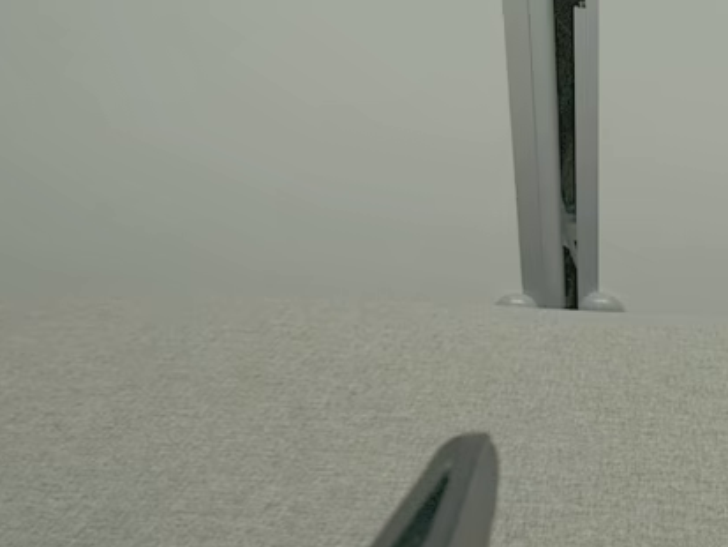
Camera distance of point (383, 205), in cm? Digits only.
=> 71.0
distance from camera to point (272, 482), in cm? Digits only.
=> 31.7
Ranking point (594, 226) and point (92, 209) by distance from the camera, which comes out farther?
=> point (92, 209)
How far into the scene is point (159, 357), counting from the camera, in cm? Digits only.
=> 41.9
